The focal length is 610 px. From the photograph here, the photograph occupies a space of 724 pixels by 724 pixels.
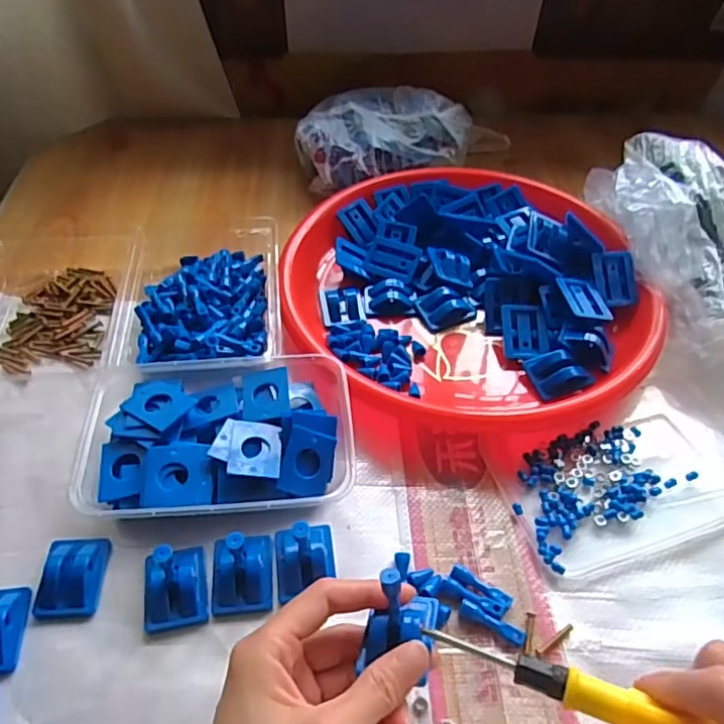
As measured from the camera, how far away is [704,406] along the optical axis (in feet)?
1.46

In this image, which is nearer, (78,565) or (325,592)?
(325,592)

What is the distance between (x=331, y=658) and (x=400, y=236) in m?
0.36

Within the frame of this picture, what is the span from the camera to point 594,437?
1.368 ft

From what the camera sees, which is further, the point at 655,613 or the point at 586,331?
the point at 586,331

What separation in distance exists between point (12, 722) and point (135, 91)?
62.3 centimetres

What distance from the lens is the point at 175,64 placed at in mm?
671

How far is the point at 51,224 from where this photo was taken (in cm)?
59.2

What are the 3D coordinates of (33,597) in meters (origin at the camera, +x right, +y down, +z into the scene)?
(-0.186, 0.133, 0.344)

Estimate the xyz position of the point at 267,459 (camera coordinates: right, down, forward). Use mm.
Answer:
(-59, 60, 378)

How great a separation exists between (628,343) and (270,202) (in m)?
0.36

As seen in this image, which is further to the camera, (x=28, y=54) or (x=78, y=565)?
(x=28, y=54)

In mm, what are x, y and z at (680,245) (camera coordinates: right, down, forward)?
(231, -85, 443)

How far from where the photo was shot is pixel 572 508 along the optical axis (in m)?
0.38

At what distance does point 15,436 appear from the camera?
0.42m

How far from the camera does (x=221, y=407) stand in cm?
41.2

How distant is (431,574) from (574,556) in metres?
0.09

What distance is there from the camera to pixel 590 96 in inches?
29.74

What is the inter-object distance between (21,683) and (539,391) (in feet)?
1.19

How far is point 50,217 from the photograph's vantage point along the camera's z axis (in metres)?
0.60

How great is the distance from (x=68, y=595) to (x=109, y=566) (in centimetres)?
2.7

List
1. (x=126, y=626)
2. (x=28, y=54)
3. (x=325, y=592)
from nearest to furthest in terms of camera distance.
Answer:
(x=325, y=592) < (x=126, y=626) < (x=28, y=54)

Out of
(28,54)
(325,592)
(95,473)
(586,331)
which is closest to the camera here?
(325,592)
